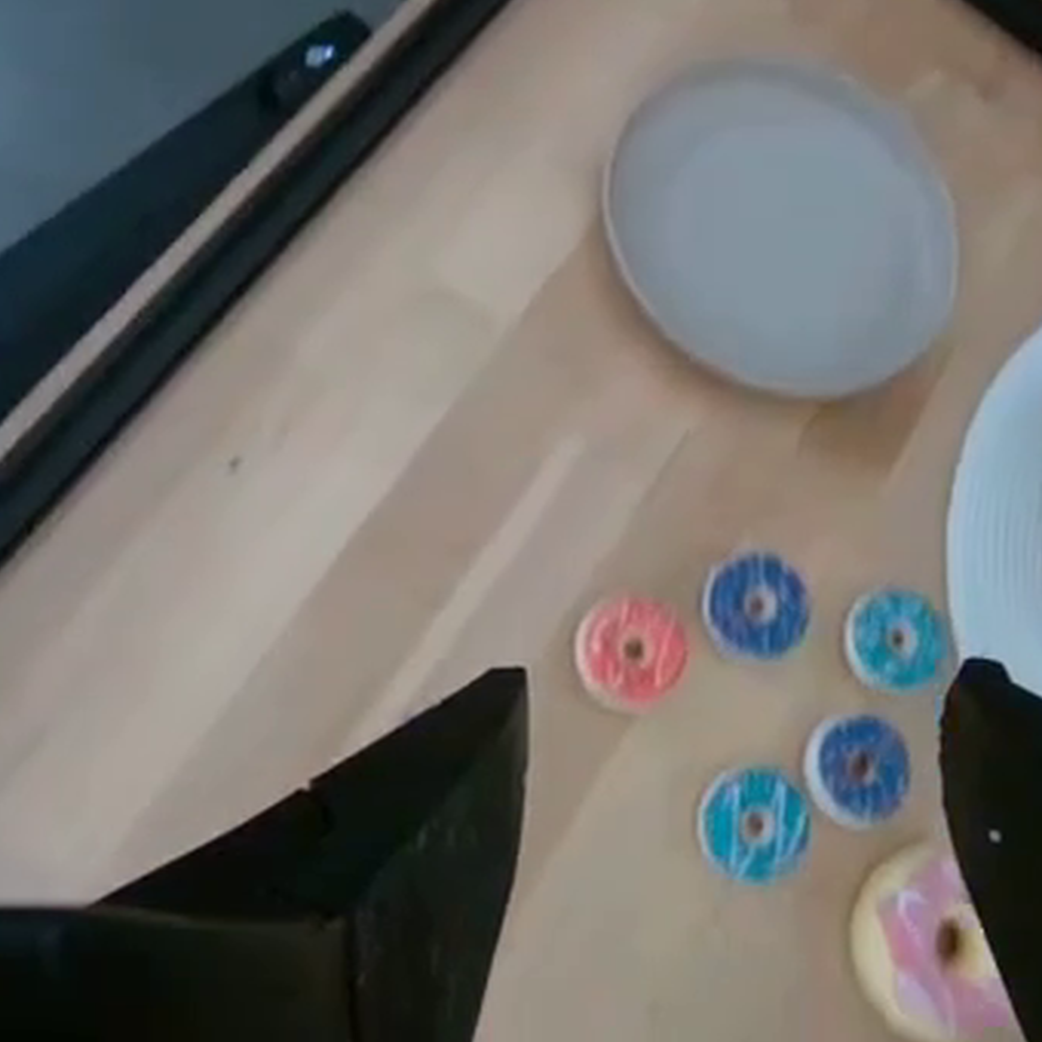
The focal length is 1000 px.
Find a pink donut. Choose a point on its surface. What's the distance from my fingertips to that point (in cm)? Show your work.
Where the fingertips would meet: at (741, 709), depth ≈ 11.0 cm
Pink donut: at (629, 645), depth ≈ 42.5 cm
Ahead = object depth − fingertip depth = 42.5 − 11.0 = 31.5 cm
Right of the fingertips ≈ -1.8 cm
Down from the fingertips ≈ 2.7 cm
Distance = √(ahead² + right² + down²) = √(31.5² + (-1.8)² + 2.7²) = 31.7 cm
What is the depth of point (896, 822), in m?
0.446
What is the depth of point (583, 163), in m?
0.489
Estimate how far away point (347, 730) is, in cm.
39.8
